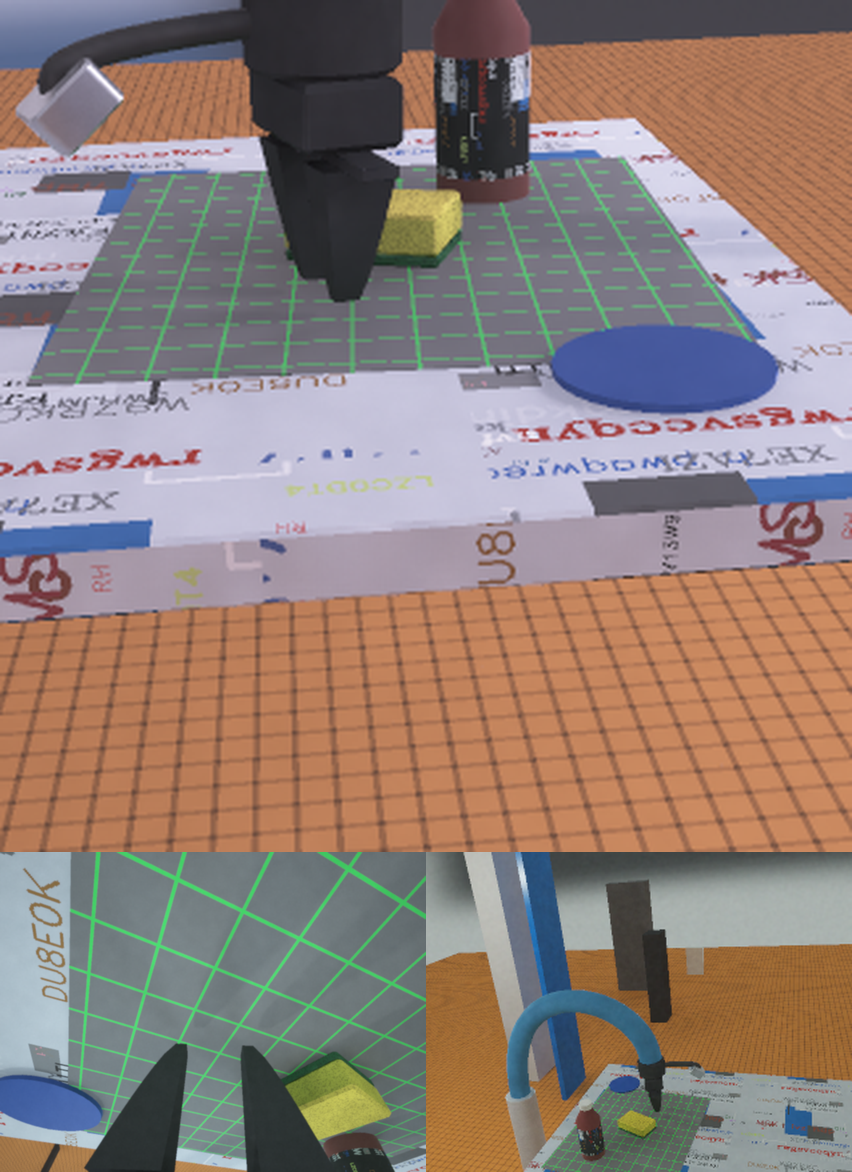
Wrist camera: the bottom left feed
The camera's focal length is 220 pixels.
Query: Estimate the camera's range to the coaster at 48,1103. Answer in m.
Result: 0.196
Query: Judging by depth only, is the sponge at 335,1096 nearer to the viewer than the point at 289,1070? Yes or no?
Result: Yes.
Query: Need depth of the point at 331,884 from the camera. Answer in m.
Result: 0.088
Query: is the point at 23,1129 closer than 0.5 m to the camera
Yes or no?
Result: Yes.
Query: how far is it the sponge at 335,1096 to the coaster at 48,1103
Answer in m.
Result: 0.236
Query: Does the camera see the point at 114,995 at a greater distance than the point at 318,901? Yes or no?
Result: Yes.
Query: Estimate the distance between the camera and the point at 367,986. Answer in m.
Result: 0.118
